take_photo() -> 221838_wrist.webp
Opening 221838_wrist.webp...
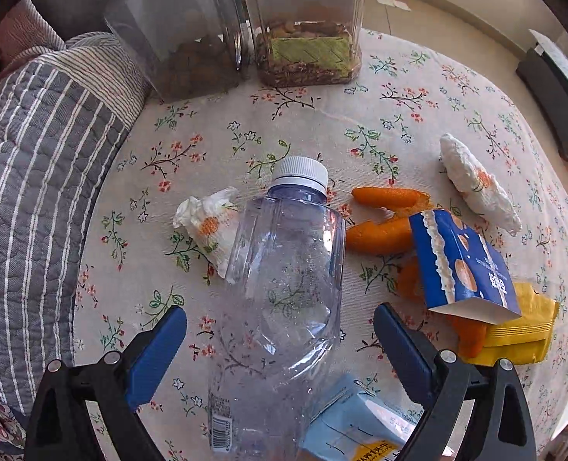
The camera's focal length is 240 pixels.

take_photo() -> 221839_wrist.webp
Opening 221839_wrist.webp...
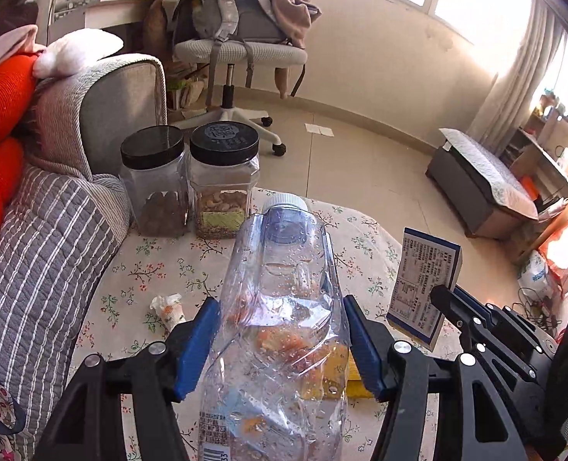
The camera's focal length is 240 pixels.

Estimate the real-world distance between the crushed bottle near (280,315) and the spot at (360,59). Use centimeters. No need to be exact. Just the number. 170
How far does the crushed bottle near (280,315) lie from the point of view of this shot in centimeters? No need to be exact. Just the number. 10
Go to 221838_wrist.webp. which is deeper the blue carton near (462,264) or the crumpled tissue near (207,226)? crumpled tissue
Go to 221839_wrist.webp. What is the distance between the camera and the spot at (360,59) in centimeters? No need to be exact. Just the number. 121
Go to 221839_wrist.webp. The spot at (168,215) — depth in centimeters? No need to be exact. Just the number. 33
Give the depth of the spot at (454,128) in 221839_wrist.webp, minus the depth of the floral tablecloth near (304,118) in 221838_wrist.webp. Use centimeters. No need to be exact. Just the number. 120
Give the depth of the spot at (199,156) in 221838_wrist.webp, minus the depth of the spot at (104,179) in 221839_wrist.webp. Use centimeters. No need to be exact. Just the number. -10
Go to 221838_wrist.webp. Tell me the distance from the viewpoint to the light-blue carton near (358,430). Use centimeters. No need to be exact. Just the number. 9
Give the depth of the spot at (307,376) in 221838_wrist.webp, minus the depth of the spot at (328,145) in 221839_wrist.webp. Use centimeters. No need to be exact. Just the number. -113
